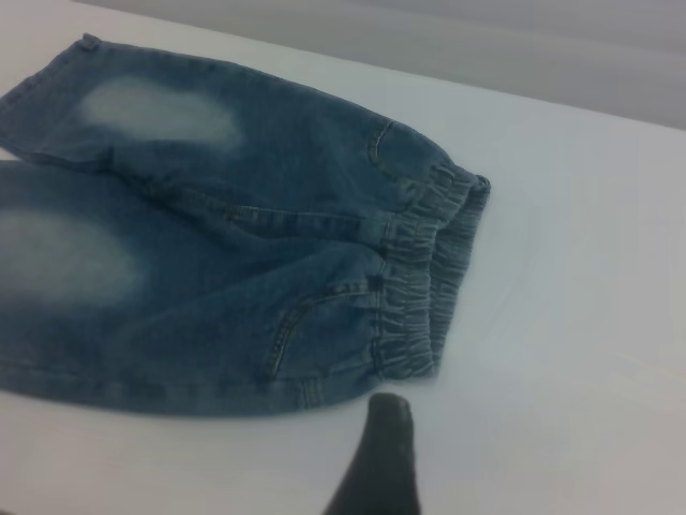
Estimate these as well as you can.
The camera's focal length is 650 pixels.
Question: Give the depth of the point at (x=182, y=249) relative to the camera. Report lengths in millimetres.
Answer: Around 547 mm.

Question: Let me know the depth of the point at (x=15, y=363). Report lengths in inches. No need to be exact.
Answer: The depth is 19 in.

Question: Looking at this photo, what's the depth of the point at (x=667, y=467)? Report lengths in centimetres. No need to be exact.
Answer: Approximately 45 cm.

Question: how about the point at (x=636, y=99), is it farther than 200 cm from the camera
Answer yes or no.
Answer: No.

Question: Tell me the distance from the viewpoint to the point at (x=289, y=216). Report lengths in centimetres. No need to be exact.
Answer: It's about 57 cm away.

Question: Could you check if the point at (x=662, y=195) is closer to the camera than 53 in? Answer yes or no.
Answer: Yes.

